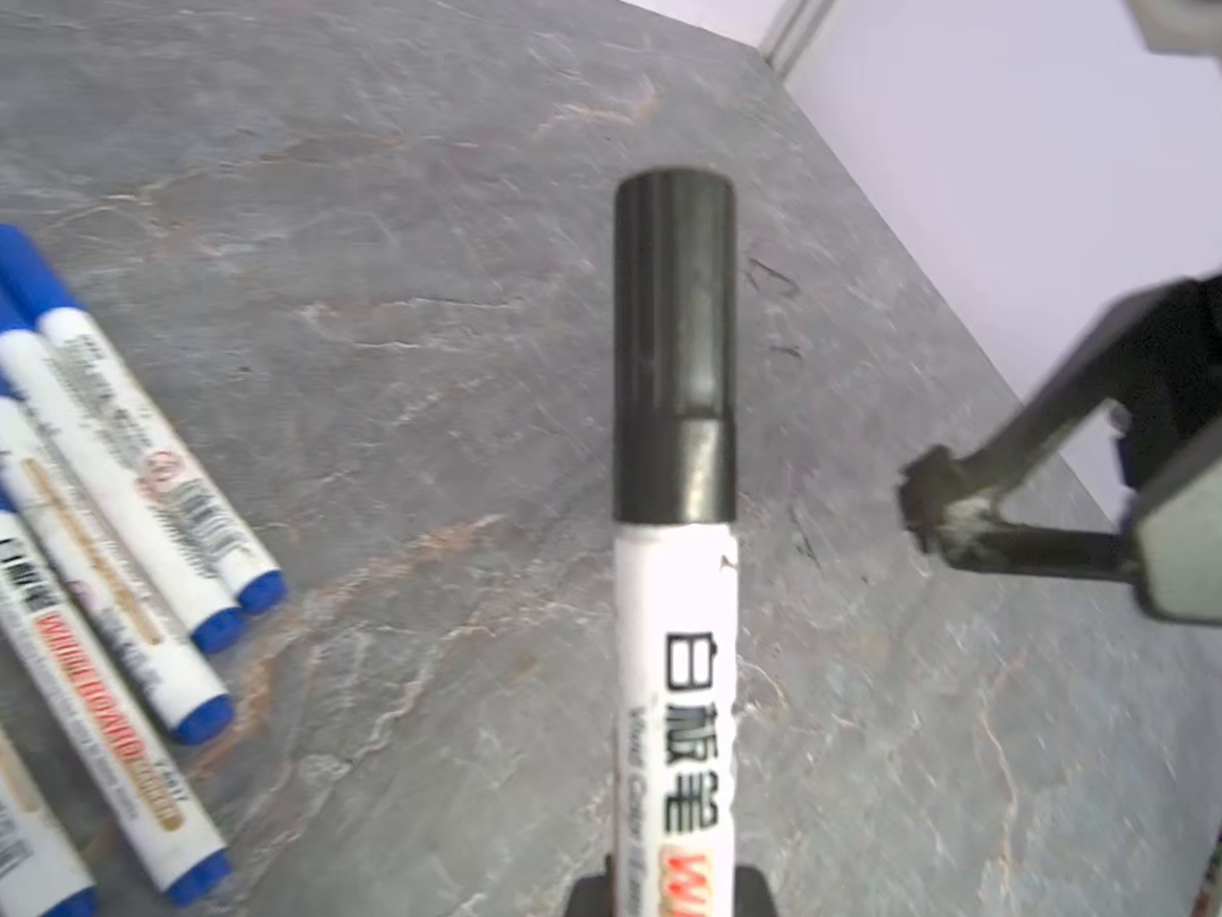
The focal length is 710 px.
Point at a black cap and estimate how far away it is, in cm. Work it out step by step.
Location: (676, 203)
Edge pixels: (615, 346), (734, 346)
Size in pixels = 734 - 615 = 119 px
True size ≈ 1.1 cm
Depth = focal length · true size / size in pixels = 710 · 1.1 / 119 = 6.6 cm
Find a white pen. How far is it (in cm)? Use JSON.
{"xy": [25, 863], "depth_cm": 14.8}
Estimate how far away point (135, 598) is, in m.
0.182
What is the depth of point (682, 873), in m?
0.066
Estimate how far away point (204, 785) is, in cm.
18.1
